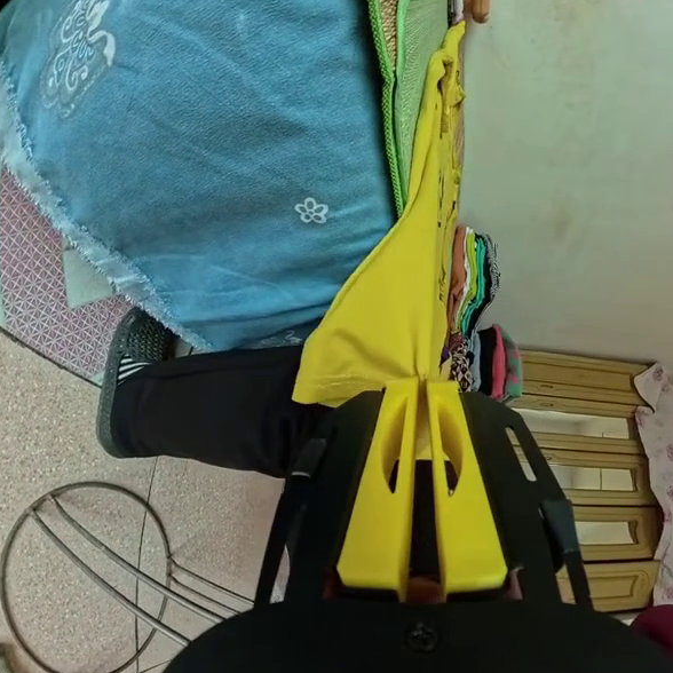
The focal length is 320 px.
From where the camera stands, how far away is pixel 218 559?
2.992 feet

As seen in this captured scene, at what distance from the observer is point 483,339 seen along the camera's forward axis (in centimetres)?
195.1

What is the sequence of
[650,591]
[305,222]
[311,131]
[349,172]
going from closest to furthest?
[311,131], [349,172], [305,222], [650,591]

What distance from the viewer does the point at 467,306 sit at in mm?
1397

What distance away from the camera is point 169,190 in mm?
264

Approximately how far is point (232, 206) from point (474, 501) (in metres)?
0.29

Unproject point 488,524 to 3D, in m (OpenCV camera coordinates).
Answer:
(0.033, 0.043, 0.059)

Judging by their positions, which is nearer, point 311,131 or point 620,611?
point 311,131

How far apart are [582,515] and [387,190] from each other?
7.961 feet

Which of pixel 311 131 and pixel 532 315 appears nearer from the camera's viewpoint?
pixel 311 131

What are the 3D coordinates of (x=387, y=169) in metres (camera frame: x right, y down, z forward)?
(0.035, -0.139, 0.251)

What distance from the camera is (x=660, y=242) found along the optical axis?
1078mm

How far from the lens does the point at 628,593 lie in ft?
3.46

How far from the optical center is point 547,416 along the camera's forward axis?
196.4 cm

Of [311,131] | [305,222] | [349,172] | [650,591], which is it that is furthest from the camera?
[650,591]

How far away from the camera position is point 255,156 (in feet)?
0.75

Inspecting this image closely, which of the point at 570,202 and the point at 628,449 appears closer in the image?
the point at 570,202

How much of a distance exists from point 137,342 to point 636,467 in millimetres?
2882

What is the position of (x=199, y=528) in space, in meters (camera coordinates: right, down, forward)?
(-0.471, 0.569, 0.880)

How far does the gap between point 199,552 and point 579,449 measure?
2.39 metres

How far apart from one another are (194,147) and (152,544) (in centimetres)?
93.1

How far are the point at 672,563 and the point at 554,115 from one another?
9.401 feet

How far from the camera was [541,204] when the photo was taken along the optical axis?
50.79 inches
